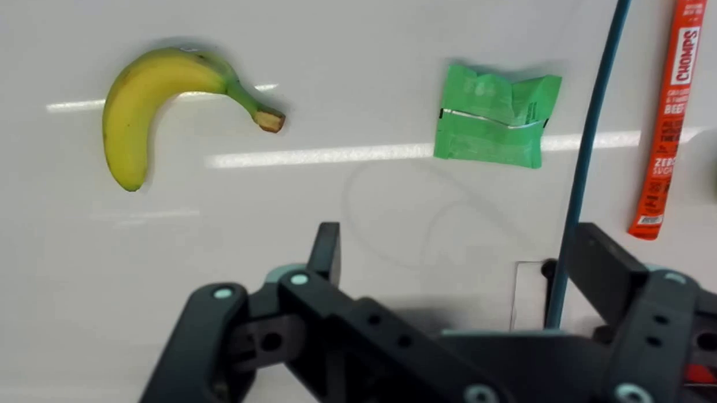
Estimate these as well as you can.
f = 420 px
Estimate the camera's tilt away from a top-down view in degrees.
24
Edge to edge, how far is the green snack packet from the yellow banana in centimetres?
14.5
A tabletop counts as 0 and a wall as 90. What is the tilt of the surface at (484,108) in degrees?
15
